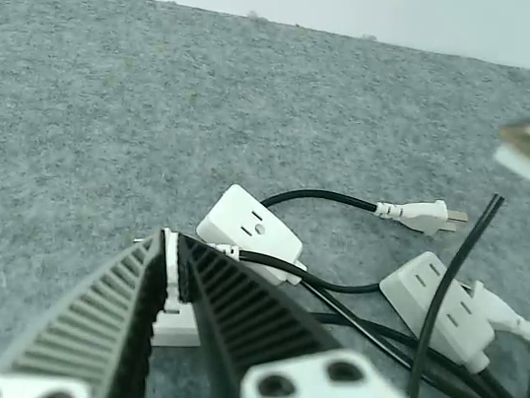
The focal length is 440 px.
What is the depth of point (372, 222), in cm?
27.6
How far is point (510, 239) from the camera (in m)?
0.29
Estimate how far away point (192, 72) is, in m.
0.35
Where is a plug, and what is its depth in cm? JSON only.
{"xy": [428, 218], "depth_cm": 26.6}
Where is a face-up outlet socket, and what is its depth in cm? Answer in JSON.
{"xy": [237, 221], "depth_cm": 22.0}
